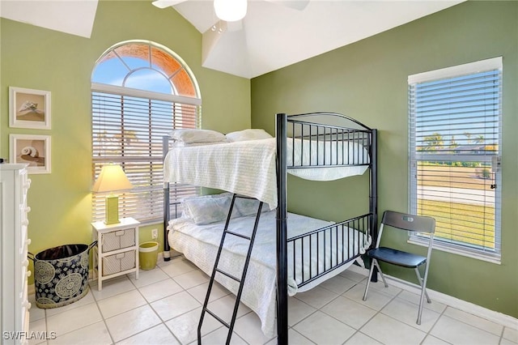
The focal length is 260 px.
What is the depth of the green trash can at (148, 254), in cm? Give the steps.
Edge pixels: (148, 241), (148, 270)
Real size ≈ 33.8 cm
Size in the image = 270 − 241 = 29 px
Distance = focal length × real size ÷ size in the image = 260 × 33.8 ÷ 29 = 303.0 cm
